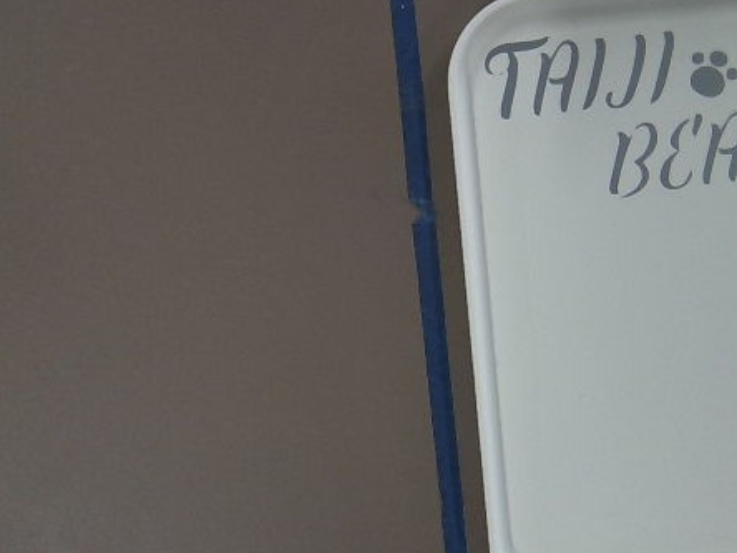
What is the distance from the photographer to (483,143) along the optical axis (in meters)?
0.323

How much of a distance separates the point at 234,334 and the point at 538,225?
0.138 m

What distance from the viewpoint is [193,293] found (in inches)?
13.05

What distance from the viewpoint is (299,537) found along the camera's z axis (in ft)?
1.138

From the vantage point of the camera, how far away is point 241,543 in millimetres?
347

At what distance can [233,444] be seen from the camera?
13.42 inches

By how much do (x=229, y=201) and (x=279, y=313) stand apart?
0.171ft

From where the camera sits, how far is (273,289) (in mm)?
332

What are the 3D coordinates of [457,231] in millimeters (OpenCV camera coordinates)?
(38, -19, 329)

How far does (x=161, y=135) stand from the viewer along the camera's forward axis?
32.2 cm

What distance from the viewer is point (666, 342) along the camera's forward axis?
33.6 cm

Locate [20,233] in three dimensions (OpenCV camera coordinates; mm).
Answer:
(-148, -18, 326)

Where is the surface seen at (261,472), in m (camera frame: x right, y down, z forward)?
(-0.047, 0.087, 0.343)

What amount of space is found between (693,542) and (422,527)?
0.395ft

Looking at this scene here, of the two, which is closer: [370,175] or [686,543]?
[370,175]

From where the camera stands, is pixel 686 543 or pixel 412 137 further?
pixel 686 543

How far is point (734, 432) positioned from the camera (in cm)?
34.2

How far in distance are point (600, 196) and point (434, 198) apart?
7.0cm

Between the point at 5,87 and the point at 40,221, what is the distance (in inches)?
2.26

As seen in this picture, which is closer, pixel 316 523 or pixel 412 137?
pixel 412 137

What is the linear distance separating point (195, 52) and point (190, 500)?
0.638ft
